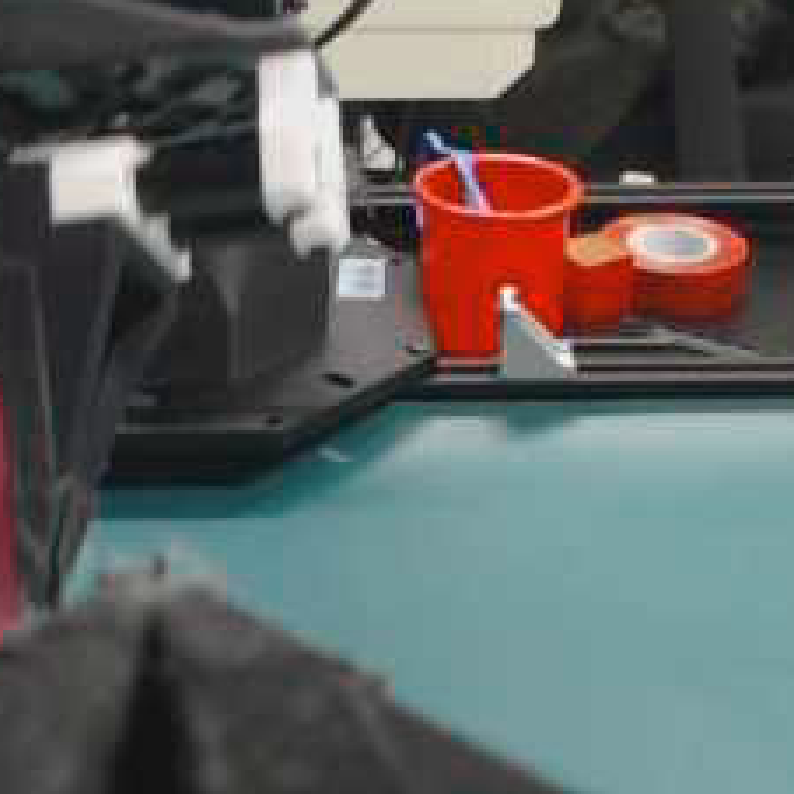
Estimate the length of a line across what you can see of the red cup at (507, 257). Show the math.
Actual size ≈ 5.0 cm
Endpoints: (424, 257), (564, 257)
Size in the image = 564 - 424 = 140 px
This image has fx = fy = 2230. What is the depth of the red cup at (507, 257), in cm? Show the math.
Distance = focal length · actual size / size in the image = 2230 · 5.0 / 140 = 79.6 cm
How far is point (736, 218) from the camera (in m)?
0.916
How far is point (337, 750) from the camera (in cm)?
8.3
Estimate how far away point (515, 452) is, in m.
0.750
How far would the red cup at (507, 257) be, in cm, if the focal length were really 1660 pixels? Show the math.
Distance = focal length · actual size / size in the image = 1660 · 5.0 / 140 = 59.3 cm
